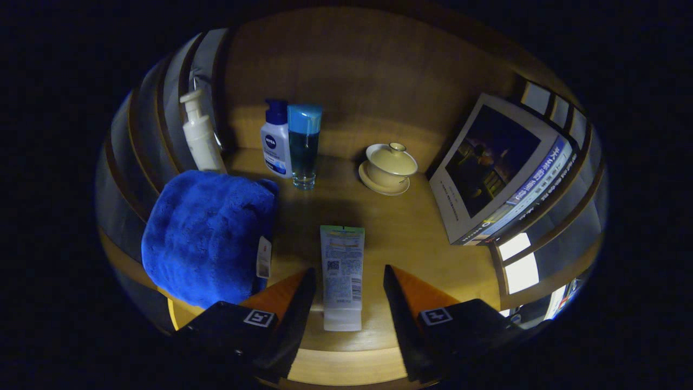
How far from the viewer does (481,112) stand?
0.185 meters

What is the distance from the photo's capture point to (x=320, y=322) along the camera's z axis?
0.153 m

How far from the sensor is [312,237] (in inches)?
8.97

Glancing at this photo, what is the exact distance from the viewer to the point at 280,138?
21.3 cm

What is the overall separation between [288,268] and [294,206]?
107mm

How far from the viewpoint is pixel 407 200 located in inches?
11.70

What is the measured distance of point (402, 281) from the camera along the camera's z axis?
11.4 centimetres

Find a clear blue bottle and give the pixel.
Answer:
(303, 145)

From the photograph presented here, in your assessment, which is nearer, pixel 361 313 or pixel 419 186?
pixel 361 313

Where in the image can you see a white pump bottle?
(200, 132)

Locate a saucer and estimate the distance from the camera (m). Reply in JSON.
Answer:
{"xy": [372, 185], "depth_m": 0.286}

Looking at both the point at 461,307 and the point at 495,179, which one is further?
the point at 495,179

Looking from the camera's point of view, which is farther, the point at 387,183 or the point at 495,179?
the point at 387,183

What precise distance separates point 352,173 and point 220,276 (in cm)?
27.8

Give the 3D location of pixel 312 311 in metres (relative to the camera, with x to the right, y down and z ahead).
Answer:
(-0.043, 0.142, 0.161)

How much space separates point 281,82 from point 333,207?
0.256 m

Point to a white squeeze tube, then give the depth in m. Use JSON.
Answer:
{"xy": [341, 276], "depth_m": 0.186}

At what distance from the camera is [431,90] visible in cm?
21.1

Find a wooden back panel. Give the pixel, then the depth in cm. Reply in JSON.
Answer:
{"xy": [374, 70], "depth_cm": 19.4}

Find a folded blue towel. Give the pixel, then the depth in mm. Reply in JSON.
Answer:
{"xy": [208, 235], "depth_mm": 141}

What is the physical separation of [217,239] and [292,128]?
6.53 inches

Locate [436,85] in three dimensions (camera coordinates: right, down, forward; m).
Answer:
(0.139, -0.217, 0.201)

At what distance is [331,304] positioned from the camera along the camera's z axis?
0.164 m
